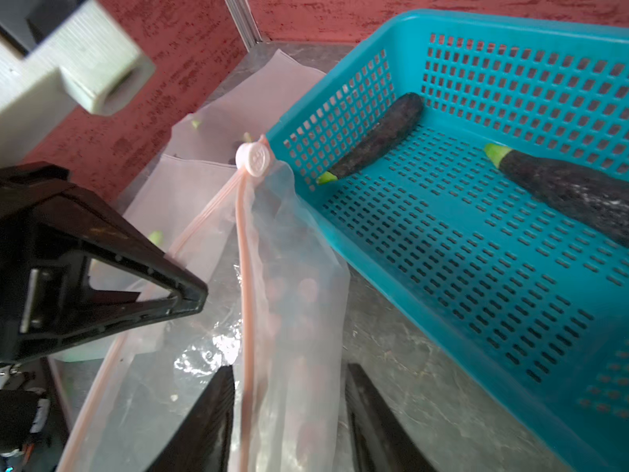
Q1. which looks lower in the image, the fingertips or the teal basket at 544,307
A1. the fingertips

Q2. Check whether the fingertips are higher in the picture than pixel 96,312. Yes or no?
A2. no

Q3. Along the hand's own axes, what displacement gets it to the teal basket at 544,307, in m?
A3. right: 0.212, down: 0.064, forward: 0.110

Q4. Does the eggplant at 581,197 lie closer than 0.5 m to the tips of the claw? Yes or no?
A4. yes

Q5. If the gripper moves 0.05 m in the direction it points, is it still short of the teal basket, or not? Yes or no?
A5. yes

